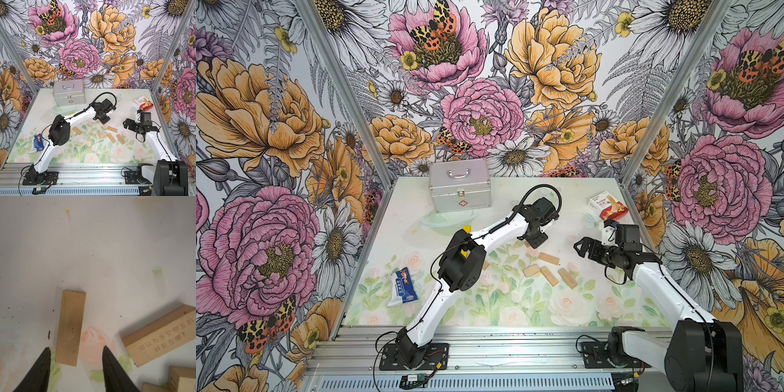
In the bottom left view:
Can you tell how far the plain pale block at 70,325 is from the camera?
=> 0.124 metres
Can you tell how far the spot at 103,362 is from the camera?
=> 0.095 metres
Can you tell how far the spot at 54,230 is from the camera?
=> 0.123 metres
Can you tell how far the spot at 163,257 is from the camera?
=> 0.135 metres
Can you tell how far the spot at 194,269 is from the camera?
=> 0.139 metres
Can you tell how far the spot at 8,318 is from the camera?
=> 0.130 metres
